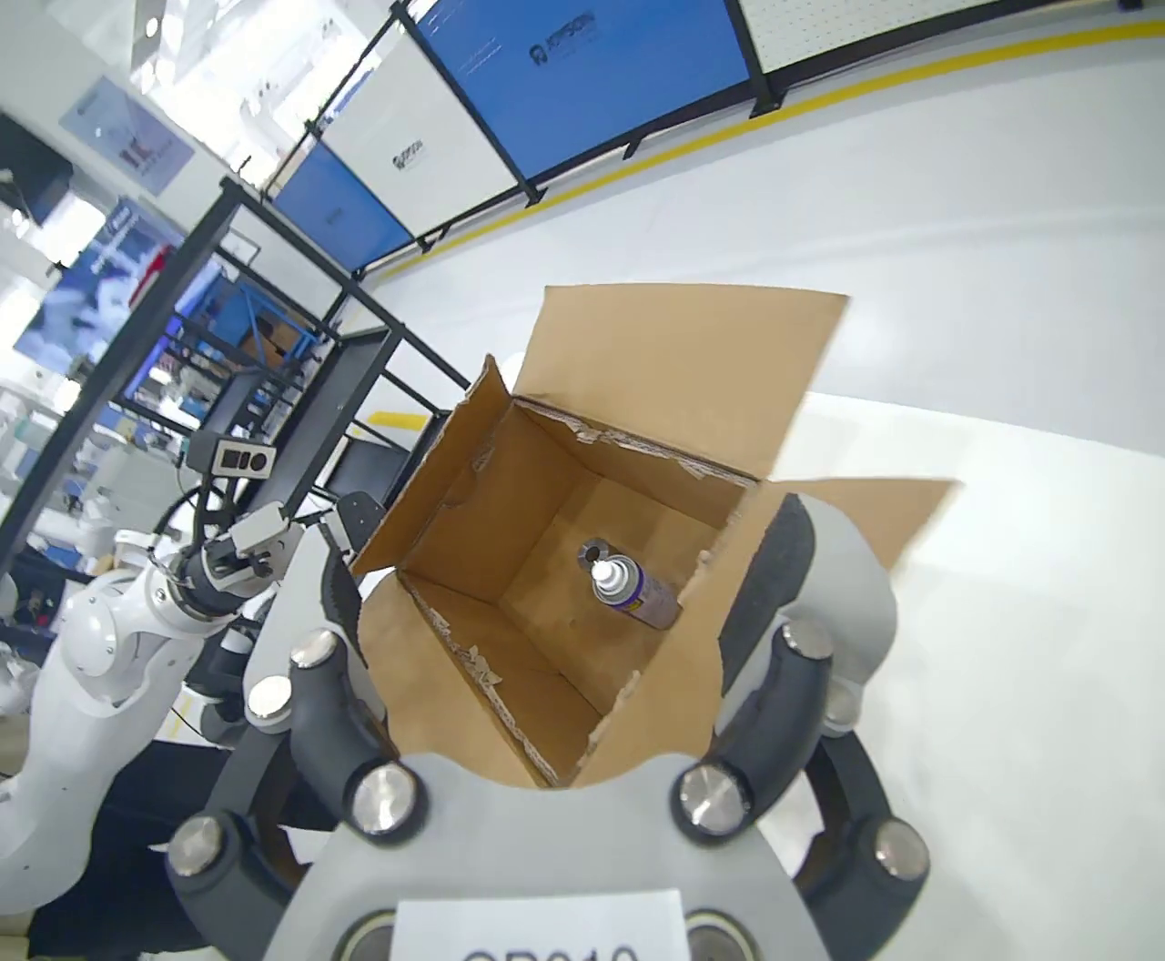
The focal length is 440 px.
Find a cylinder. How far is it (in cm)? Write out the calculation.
Position in the image: (621, 581)
Endpoints: (621, 610), (646, 573)
Apparent span = sqrt((646 - 621)^2 + (610 - 573)^2) = 45 px
Physical span ≈ 3.8 cm
Distance = focal length * physical span / apparent span = 440 * 3.8 / 45 = 37.2 cm
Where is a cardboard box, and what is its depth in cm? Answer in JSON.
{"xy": [641, 429], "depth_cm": 35.1}
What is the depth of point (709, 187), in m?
1.75
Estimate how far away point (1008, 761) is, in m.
0.25
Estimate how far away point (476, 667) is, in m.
0.37
